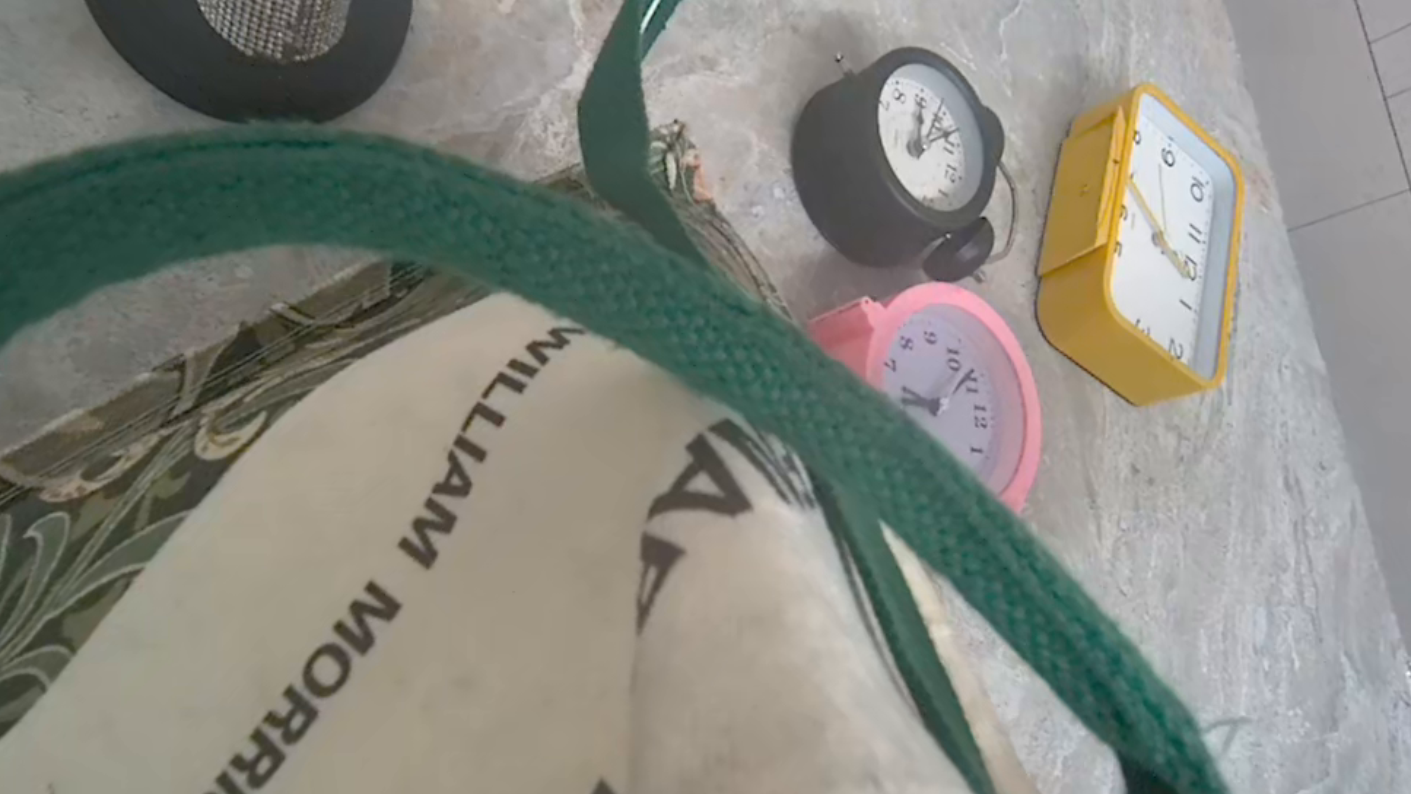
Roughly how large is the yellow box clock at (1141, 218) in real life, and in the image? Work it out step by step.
Real span ~ 16.0 cm
Edges: (1125, 397), (1154, 88)
Span in the image = sqrt((1154 - 1125)**2 + (397 - 88)**2) = 310 px
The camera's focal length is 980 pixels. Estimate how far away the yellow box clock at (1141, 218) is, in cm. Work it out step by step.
Distance from the camera = focal length * real span / span in the image = 980 * 16.0 / 310 = 50.6 cm
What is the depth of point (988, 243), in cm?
47.2
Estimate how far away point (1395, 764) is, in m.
0.593
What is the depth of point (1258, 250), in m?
0.636
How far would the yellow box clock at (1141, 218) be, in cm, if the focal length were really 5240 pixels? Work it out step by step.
Distance from the camera = focal length * real span / span in the image = 5240 * 16.0 / 310 = 270.5 cm
